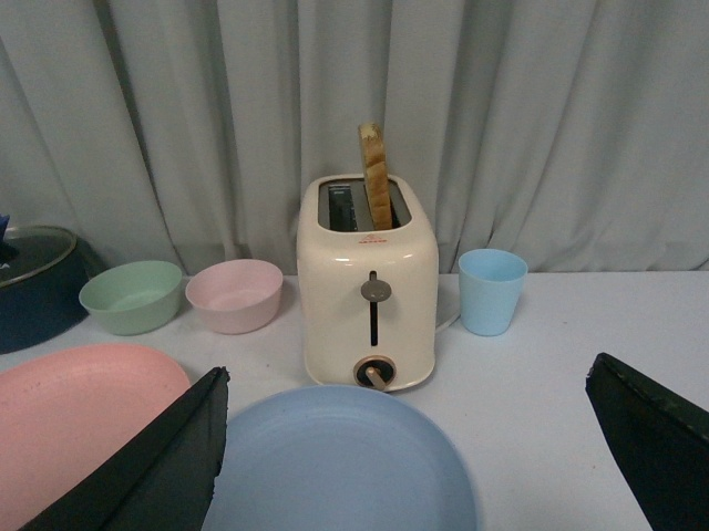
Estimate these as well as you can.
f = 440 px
Prompt: Which is closer to the fingertips of the gripper in this image, the blue cup or the light blue plate at x=340, y=458?
Response: The light blue plate.

Prompt: Using the cream toaster as the anchor, say whether the blue cup is right or left of it in the image.
Response: Right.

Prompt: To place the light blue plate at x=340, y=458 at the cream toaster, would a person move it down or up in the picture?
Response: Up.

Prompt: Would the gripper fingertips undershoot the cream toaster given a forward move of 6.8 inches?
Response: Yes.

